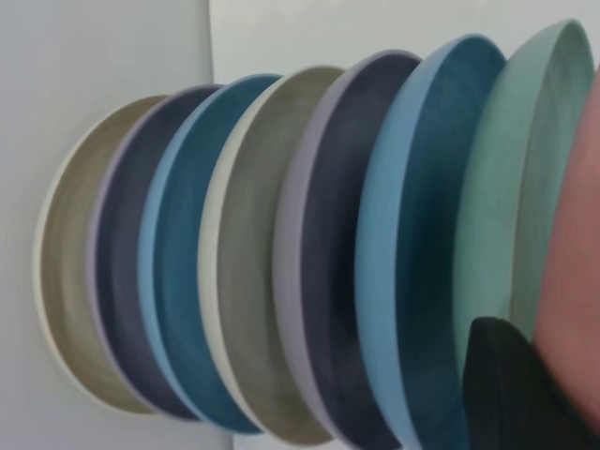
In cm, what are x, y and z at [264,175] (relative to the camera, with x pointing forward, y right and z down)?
(24.9, -1.8, -2.4)

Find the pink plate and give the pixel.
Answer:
(577, 281)

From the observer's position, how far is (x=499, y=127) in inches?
7.72

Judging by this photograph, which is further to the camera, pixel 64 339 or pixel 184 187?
pixel 64 339

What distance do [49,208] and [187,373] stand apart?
11.5 centimetres

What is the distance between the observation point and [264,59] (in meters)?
0.441

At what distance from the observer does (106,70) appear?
1.279 ft

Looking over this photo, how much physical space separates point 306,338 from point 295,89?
11.6 centimetres

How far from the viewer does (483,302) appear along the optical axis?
18.6cm

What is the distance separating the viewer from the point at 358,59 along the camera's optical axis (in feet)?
1.328

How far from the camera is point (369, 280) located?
20.4 centimetres

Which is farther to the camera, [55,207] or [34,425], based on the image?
[34,425]

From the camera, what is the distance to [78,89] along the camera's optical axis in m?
0.374

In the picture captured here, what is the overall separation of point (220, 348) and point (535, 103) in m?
0.149

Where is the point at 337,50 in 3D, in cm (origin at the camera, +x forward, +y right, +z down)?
(41.2, 2.2, -13.0)

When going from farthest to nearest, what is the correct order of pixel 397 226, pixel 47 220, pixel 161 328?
pixel 47 220
pixel 161 328
pixel 397 226

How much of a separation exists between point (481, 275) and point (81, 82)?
298 mm

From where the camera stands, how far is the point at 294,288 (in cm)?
21.5
